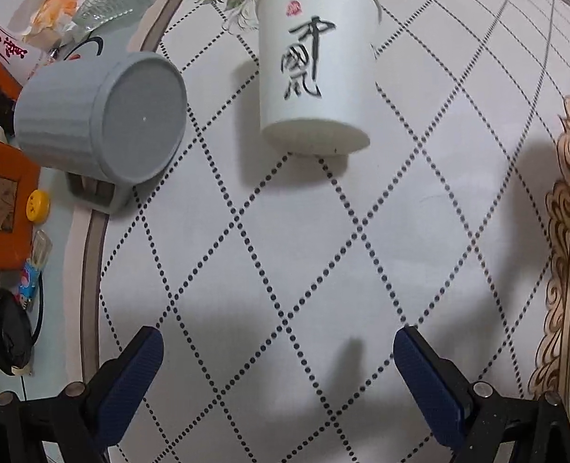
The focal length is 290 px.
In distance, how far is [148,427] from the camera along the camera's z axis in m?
0.15

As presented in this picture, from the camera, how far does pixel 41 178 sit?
206 millimetres

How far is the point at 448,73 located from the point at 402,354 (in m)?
0.18

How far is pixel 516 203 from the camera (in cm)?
13.4

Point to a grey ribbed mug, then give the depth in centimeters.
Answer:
(101, 112), 10.4 centimeters

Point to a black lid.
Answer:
(0, 330)

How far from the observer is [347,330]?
14.1cm

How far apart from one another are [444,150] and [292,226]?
10.1 centimetres

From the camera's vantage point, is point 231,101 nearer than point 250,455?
No

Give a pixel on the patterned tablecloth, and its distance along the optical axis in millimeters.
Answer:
(274, 255), 153 millimeters

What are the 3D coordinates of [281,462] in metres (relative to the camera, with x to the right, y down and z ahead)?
(-0.001, 0.138, 0.133)

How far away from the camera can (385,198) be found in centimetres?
14.8

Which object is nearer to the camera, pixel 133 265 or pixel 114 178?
pixel 114 178

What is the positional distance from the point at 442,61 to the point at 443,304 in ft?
0.53

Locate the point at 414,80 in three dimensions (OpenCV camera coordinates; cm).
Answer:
(8.4, -9.9, 15.5)

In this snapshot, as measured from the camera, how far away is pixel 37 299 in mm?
187

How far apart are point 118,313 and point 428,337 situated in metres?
0.19

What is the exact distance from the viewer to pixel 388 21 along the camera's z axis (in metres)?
0.17

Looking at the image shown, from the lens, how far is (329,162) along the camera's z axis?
0.16 metres
